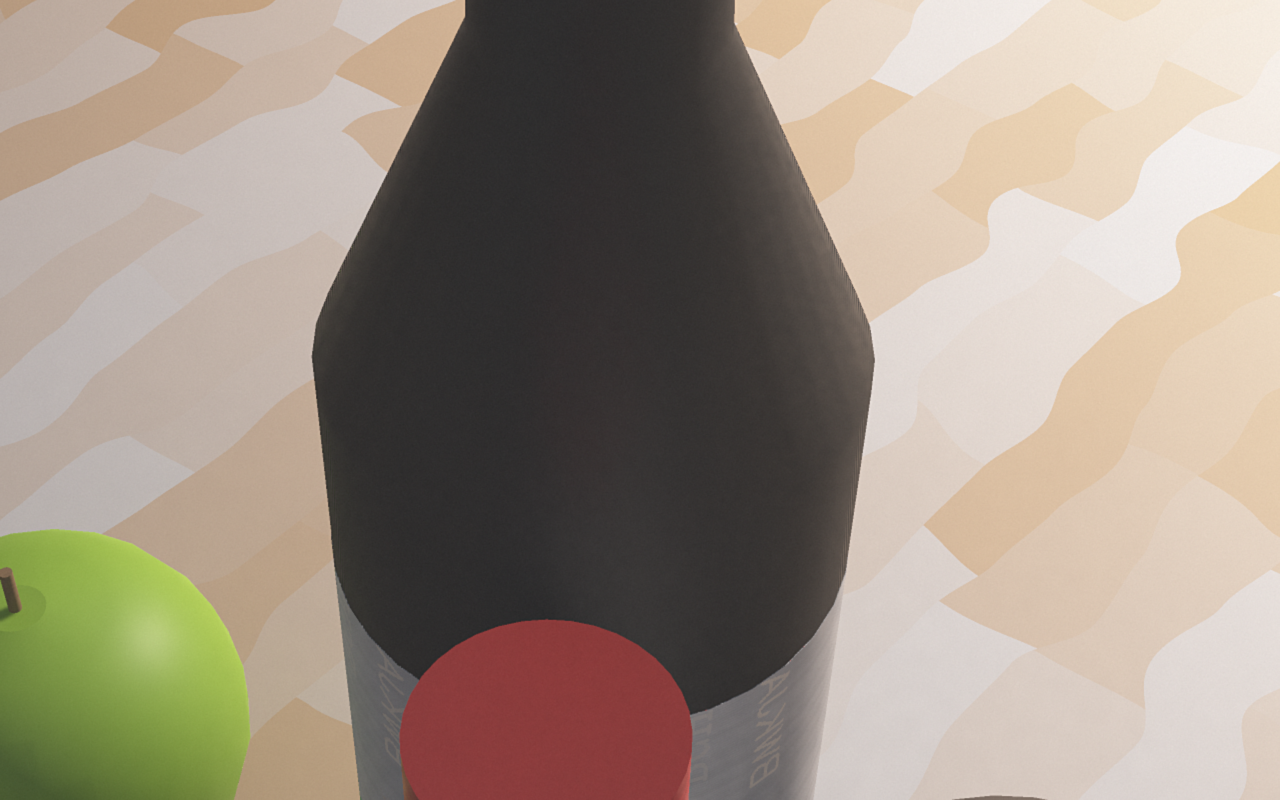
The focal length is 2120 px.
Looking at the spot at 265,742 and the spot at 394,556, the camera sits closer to the spot at 394,556.
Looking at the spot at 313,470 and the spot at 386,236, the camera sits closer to the spot at 386,236.
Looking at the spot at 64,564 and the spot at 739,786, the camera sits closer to the spot at 739,786.
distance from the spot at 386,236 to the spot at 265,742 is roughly 229 mm
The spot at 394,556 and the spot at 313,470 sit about 254 mm from each other.
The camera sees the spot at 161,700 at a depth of 398 mm.
